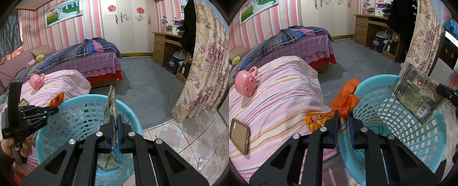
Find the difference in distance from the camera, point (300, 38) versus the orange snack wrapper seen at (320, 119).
By about 48.6 centimetres.

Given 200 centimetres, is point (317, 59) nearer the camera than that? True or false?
True

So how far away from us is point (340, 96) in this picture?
About 12.0 centimetres.

